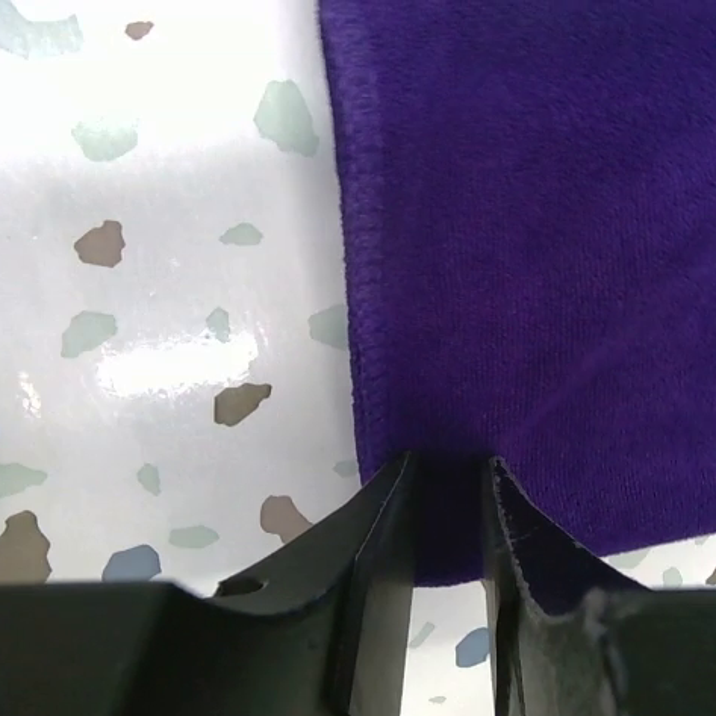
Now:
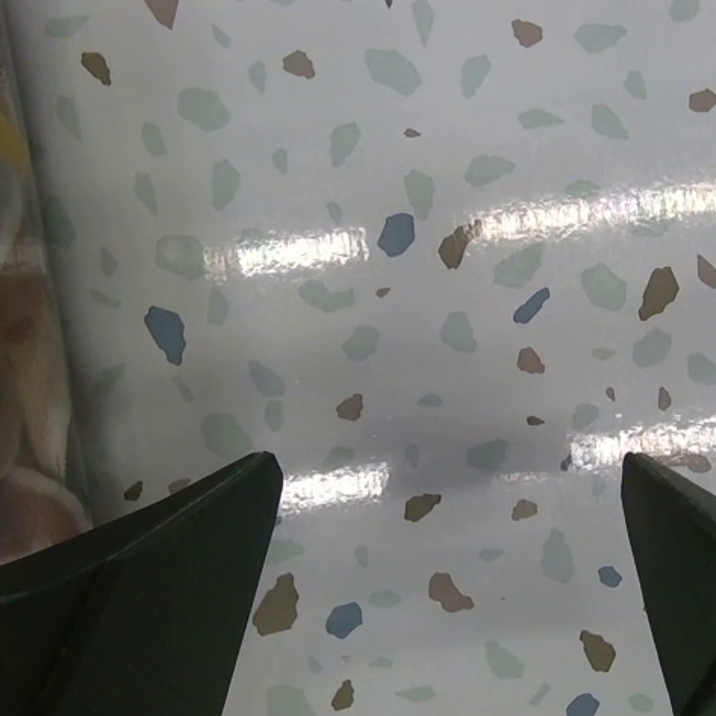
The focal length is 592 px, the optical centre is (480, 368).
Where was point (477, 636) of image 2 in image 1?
hidden
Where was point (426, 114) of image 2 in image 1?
out of view
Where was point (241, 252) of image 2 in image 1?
out of view
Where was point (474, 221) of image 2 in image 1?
out of view
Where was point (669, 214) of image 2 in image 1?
out of view
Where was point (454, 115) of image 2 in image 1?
out of view
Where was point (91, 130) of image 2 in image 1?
out of view
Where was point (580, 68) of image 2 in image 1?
out of view
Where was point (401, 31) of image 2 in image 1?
out of view
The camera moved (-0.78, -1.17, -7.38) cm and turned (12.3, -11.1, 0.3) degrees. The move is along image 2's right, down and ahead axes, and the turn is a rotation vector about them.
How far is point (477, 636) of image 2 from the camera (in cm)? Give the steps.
Same point in image 1: hidden, so can't triangulate
Depth ≈ 22.5 cm
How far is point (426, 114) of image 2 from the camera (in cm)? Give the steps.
Same point in image 1: out of view, so can't triangulate
Depth ≈ 20.3 cm
